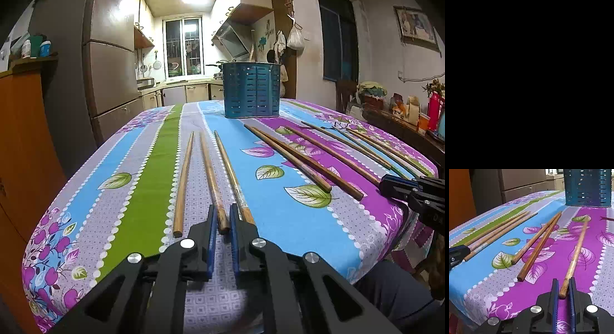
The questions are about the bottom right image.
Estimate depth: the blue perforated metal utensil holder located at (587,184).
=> That's 339 millimeters.
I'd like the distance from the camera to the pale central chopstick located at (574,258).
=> The depth is 164 millimeters.
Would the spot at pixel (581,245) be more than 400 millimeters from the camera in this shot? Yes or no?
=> no
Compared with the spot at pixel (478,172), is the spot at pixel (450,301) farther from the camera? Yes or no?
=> no
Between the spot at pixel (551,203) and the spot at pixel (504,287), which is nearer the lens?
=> The spot at pixel (504,287), by the look of it.
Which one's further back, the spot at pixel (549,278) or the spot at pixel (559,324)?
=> Looks like the spot at pixel (549,278).
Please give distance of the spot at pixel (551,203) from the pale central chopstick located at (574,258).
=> I get 334 millimeters.
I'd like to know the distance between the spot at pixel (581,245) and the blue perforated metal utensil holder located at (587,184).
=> That's roughly 251 millimeters.
